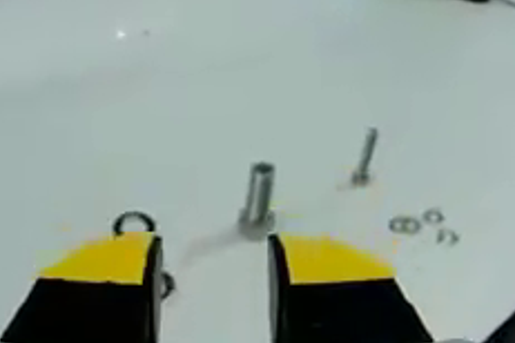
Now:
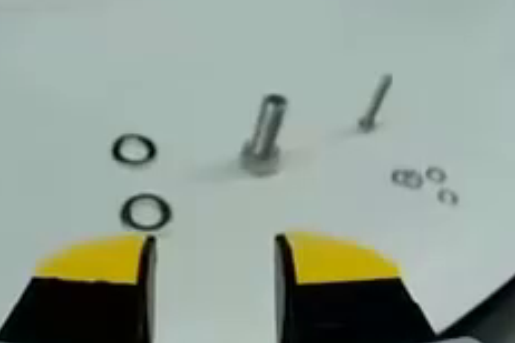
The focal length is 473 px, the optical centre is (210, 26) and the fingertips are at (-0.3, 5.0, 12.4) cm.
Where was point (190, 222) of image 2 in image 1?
[192, 291]
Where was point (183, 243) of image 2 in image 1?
[187, 312]
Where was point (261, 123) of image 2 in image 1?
[253, 191]
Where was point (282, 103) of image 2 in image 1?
[270, 170]
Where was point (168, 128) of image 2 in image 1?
[165, 200]
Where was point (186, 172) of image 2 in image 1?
[186, 245]
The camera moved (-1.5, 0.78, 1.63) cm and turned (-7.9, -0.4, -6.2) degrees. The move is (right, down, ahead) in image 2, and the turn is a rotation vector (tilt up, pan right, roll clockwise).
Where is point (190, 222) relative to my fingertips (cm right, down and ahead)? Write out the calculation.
In image 1: (192, 291)
Lens distortion: too large to triangulate
Estimated depth ≈ 31.2 cm
Right of the camera ≈ -1.4 cm
Down from the camera ≈ 13.7 cm
Offset = (right, down, depth) − fingertips = (-1.4, 13.7, 31.2) − (-0.3, 5.0, 12.4) = (-1.1, 8.7, 18.8) cm
Would closing now pinch that exact spot? no
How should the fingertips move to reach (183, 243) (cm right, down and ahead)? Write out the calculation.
In image 1: (187, 312)
Lens distortion: too large to triangulate
Estimated depth ≈ 29.6 cm
Right of the camera ≈ -1.8 cm
Down from the camera ≈ 14.7 cm
Offset = (right, down, depth) − fingertips = (-1.8, 14.7, 29.6) − (-0.3, 5.0, 12.4) = (-1.5, 9.7, 17.2) cm
Would closing now pinch that exact spot? no
